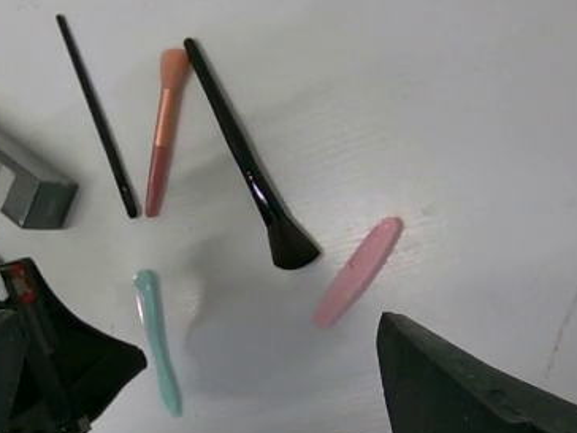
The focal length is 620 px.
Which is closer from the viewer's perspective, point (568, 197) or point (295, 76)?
point (568, 197)

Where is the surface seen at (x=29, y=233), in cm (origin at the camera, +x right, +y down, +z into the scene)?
(-21.1, 1.4, 48.7)

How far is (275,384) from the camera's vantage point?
0.396m

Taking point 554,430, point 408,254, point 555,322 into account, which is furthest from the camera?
point 408,254

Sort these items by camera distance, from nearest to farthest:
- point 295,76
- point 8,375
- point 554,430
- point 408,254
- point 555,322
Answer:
1. point 554,430
2. point 8,375
3. point 555,322
4. point 408,254
5. point 295,76

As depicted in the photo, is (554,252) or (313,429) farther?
(313,429)

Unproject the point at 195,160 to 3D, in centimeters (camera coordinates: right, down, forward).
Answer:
(-6.4, -3.8, 42.5)

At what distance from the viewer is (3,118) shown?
1.647 feet

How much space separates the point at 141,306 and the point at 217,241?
80mm

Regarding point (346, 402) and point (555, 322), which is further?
point (346, 402)

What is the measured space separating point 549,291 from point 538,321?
0.017m

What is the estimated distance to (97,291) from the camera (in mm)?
456

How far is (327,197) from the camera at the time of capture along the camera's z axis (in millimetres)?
386

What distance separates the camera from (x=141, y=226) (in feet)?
1.449

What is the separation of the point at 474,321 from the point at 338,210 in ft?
0.328

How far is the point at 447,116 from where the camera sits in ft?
1.181

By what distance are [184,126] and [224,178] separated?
0.161 feet

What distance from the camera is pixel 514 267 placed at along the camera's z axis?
0.343 meters

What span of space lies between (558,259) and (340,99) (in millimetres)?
151

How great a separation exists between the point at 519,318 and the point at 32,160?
356 mm

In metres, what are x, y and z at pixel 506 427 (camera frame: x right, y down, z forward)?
(0.029, 0.028, 0.085)

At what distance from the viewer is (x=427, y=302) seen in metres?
0.360

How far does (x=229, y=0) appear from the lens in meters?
0.418
